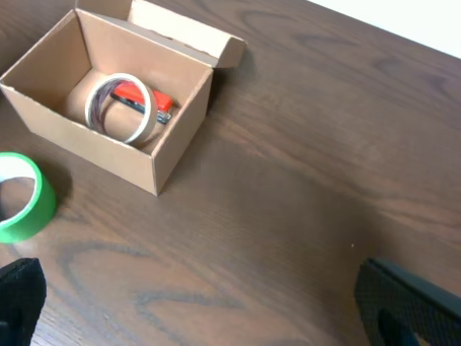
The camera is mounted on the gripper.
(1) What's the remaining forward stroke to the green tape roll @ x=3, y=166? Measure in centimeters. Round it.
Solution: 26
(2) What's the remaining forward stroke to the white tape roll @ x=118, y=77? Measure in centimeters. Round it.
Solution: 34
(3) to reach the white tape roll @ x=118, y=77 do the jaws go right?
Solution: No.
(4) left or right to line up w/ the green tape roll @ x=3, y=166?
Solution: left
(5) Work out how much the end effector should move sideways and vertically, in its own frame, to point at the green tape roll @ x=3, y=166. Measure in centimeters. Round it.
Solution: 22 left; 9 down
